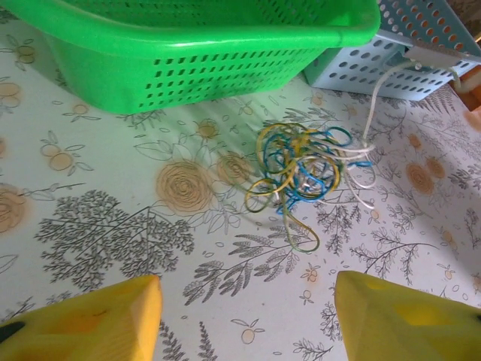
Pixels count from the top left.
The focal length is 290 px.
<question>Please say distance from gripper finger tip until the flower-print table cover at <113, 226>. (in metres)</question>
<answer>0.113 metres</answer>
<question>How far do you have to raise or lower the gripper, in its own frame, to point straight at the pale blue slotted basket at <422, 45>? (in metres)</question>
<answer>up: 0.068 metres</answer>
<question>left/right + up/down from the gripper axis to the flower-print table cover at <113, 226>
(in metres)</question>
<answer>left: 0.080 metres, then down: 0.028 metres</answer>
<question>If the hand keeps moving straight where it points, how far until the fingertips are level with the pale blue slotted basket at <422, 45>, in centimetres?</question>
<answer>22.9 centimetres</answer>
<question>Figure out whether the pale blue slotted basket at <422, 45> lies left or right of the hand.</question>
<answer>right</answer>
